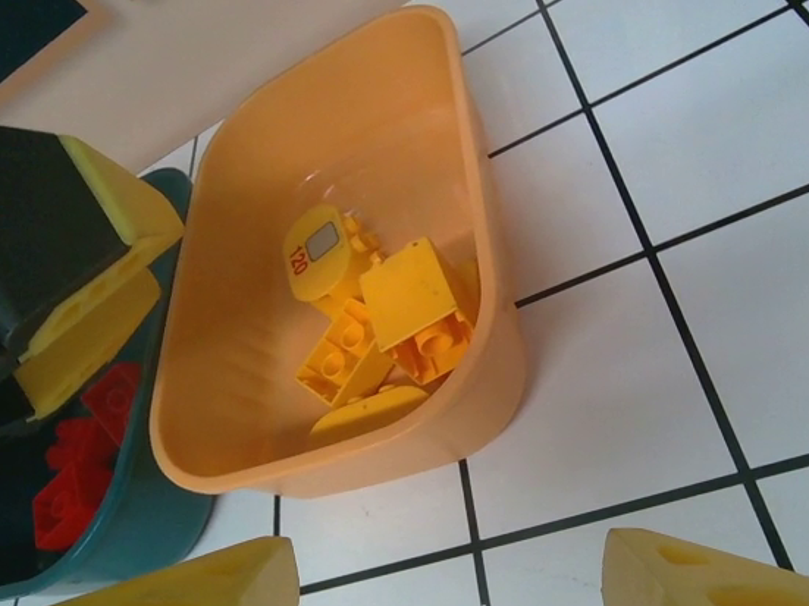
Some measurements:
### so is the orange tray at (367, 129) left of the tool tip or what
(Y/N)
Y

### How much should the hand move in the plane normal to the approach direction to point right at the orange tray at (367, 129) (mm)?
The gripper should go 44 millimeters to the left and 37 millimeters up.

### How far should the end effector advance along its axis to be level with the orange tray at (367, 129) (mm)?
The orange tray at (367, 129) is 308 millimeters ahead.

